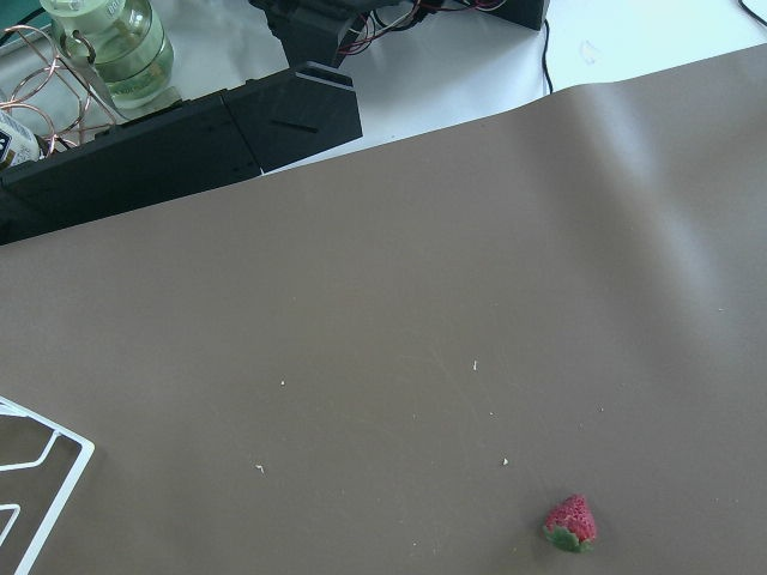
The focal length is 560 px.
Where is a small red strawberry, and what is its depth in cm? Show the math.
Position in the image: (568, 527)
Edges: (547, 537), (592, 517)
Apparent span = √((592 - 547)² + (537 - 517)²) = 49 px
Actual span ≈ 3.2 cm
Depth = focal length · actual span / apparent span = 560 · 3.2 / 49 = 36.6 cm
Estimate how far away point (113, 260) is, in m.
0.458
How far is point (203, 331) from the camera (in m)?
0.437
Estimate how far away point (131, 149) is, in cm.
44.6
